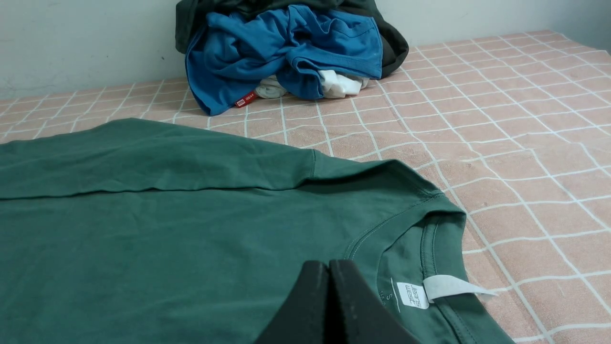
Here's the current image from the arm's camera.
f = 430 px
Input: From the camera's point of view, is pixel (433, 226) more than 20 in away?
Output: no
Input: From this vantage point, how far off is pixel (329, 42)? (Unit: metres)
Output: 0.570 m
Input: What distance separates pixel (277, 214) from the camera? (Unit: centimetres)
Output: 39.0 cm
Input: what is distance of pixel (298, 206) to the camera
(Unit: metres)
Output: 0.397 m
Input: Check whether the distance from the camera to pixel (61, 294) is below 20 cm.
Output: no
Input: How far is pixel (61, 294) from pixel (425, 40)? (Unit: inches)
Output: 25.6 in
